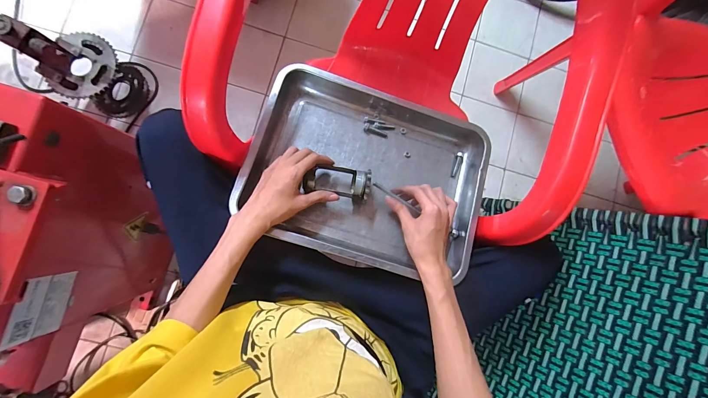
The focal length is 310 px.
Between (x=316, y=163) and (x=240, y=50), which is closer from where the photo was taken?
(x=316, y=163)

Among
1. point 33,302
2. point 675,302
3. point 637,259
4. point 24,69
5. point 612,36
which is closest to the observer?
point 612,36

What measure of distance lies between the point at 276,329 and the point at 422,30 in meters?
0.54

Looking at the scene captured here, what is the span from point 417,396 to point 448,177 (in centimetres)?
39.3

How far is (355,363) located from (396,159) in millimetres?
341

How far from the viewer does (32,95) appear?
0.39 meters

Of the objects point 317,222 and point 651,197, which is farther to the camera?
point 651,197

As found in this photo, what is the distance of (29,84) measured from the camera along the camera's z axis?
88.9 cm

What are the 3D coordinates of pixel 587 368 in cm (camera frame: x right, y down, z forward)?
(44.1, 32.1, 58.4)

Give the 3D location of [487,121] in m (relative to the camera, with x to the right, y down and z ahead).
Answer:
(0.459, -0.266, 1.059)

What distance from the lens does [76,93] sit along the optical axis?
30.24 inches

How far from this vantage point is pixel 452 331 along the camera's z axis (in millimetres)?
421

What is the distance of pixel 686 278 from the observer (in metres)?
0.53

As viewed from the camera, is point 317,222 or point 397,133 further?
point 397,133

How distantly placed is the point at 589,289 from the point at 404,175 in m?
0.46

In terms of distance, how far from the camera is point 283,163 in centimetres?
46.4

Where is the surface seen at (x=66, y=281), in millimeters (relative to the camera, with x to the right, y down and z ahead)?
(-484, 139, 519)

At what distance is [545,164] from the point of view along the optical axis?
437 millimetres

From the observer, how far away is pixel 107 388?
0.28 metres

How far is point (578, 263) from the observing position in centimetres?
66.9

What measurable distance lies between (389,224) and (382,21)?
0.36m

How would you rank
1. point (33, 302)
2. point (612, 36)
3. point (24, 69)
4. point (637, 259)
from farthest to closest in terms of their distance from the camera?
point (24, 69) > point (637, 259) > point (33, 302) > point (612, 36)

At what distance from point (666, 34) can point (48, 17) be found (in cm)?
161.8
